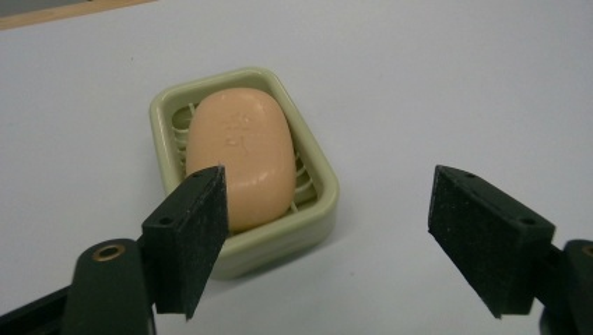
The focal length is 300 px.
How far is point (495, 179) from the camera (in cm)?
19.7
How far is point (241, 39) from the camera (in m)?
0.276
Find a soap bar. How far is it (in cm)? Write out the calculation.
Location: (239, 140)
Opposite edges: (186, 160), (293, 160)
Apparent size = 293 - 186 = 107 px
Actual size ≈ 5.8 cm
Distance = focal length * actual size / apparent size = 300 * 5.8 / 107 = 16.3 cm
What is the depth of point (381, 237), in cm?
17.4
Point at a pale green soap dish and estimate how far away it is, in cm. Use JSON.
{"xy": [256, 247], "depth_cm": 14.4}
